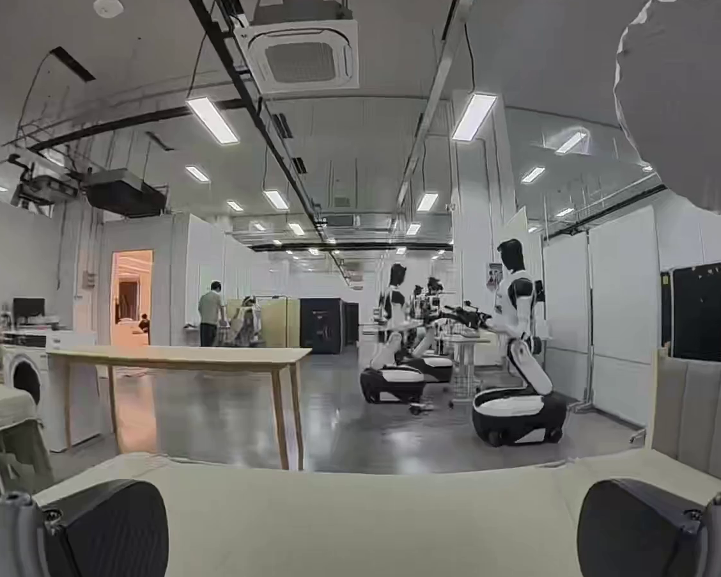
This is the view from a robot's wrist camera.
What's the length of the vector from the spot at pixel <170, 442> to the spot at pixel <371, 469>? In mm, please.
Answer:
1664 mm
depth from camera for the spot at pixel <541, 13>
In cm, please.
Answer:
383.7 cm
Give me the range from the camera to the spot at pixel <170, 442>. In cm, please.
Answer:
253.4 cm
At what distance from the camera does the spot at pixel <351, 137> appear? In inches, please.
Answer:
310.2 in
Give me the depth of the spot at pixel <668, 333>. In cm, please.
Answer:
346.2 cm
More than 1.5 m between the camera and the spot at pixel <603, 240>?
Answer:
Yep
